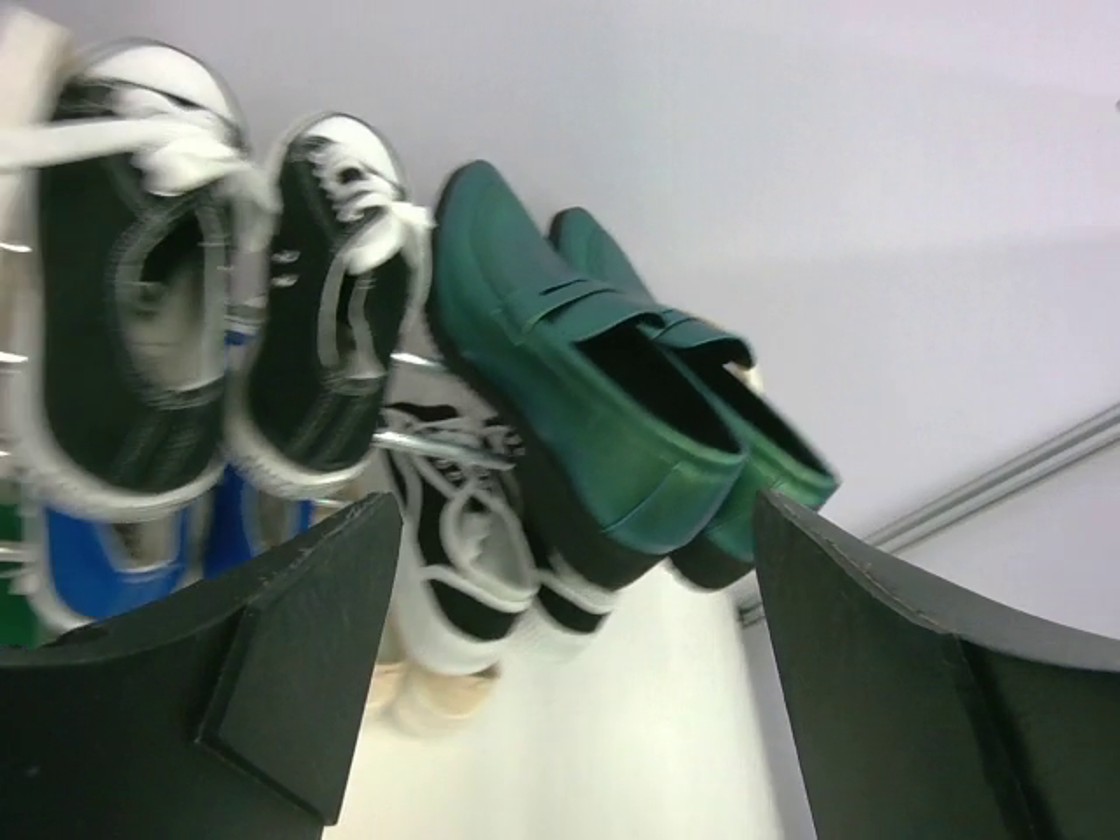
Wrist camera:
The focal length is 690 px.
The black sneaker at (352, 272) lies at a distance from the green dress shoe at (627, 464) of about 15.8 cm.
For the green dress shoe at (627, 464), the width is 10.8 cm.
